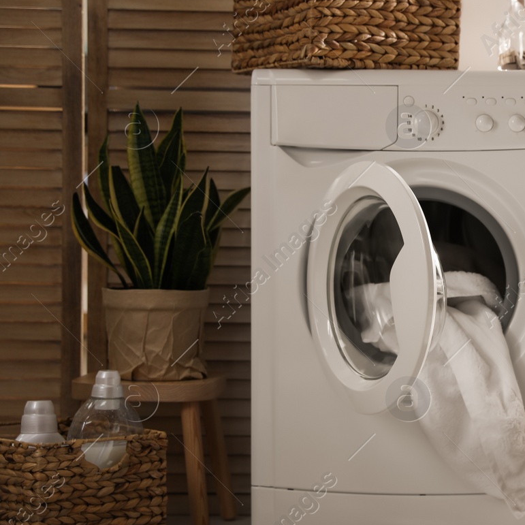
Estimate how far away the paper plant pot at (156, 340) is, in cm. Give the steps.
Opposite edges: (103, 304), (207, 304)
Real size: about 18.8 cm
Size in pixels = 207 - 103 = 104 px
Focal length: about 2490 px
Distance from the camera = focal length * real size / size in pixels = 2490 * 18.8 / 104 = 450.1 cm
